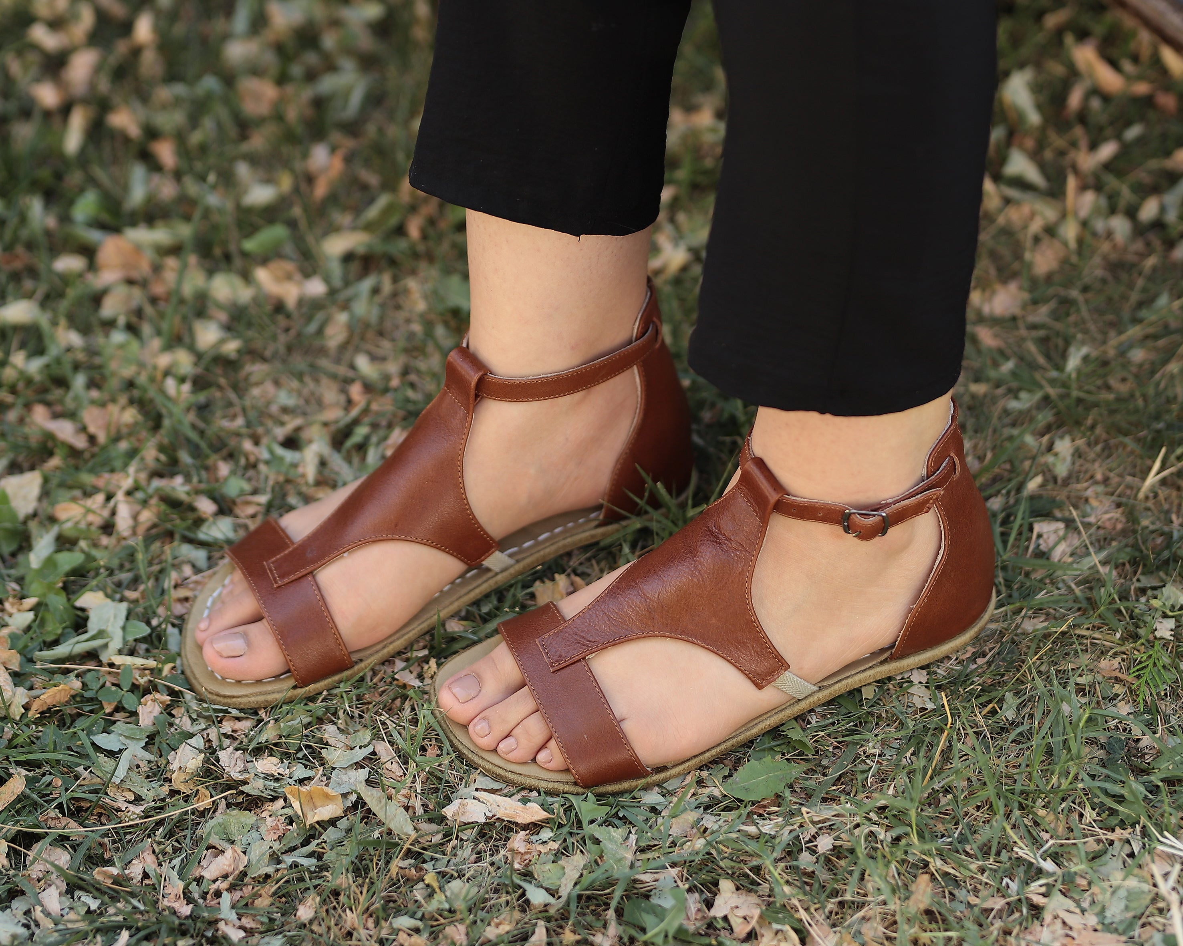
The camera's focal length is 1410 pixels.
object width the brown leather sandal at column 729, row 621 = 3.6 inches.
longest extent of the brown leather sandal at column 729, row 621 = 9.6 inches.
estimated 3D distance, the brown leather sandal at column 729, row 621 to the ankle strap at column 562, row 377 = 5.1 inches.
